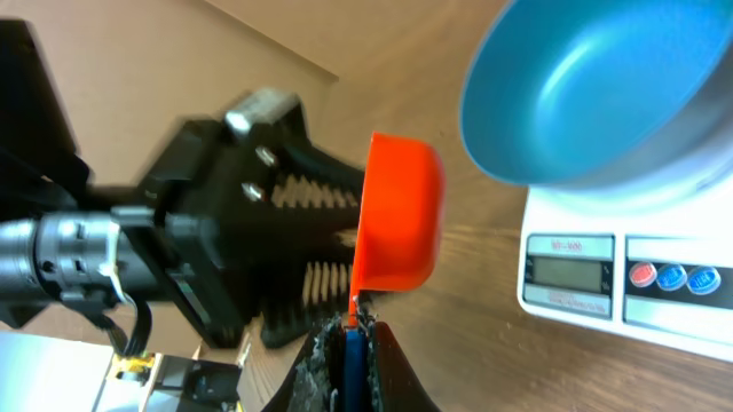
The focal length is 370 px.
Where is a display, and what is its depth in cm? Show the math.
Pixel: (568, 274)
Edges: (534, 272), (600, 277)
Size in the image = √((600 - 534)² + (277 - 272)²) = 66 px
Real size ≈ 4.7 cm
Distance from the camera = focal length × real size / size in the image = 370 × 4.7 / 66 = 26.3 cm
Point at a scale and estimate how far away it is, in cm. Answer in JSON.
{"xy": [627, 247], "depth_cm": 23.6}
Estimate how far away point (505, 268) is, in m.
0.334
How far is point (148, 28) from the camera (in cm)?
75.0
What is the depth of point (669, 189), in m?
0.213
